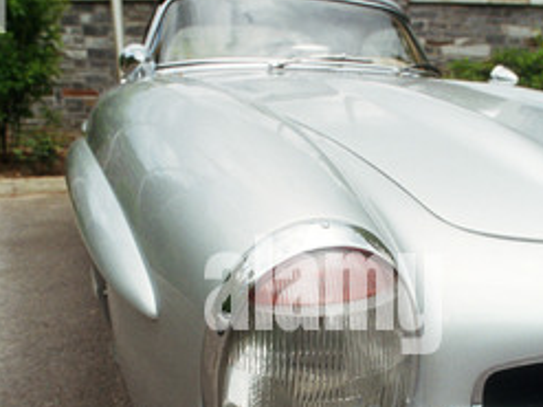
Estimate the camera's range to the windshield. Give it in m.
3.70
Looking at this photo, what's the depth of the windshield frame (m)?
3.60
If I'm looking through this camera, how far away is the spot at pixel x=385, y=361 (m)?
1.75
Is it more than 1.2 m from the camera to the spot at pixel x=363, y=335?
Yes.
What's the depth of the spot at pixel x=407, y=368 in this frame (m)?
1.79
